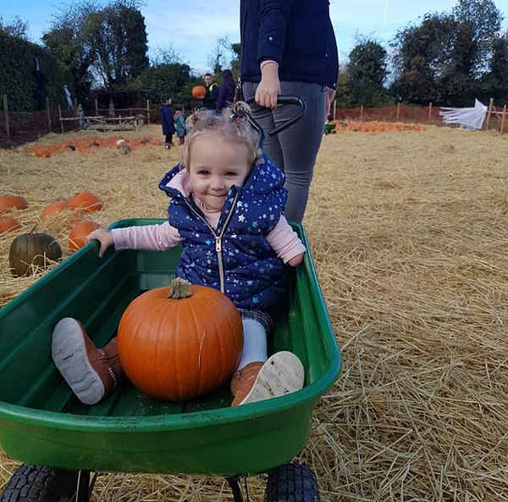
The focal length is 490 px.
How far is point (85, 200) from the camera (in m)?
5.199
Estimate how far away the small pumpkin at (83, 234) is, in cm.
374.6
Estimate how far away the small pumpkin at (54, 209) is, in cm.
474.6
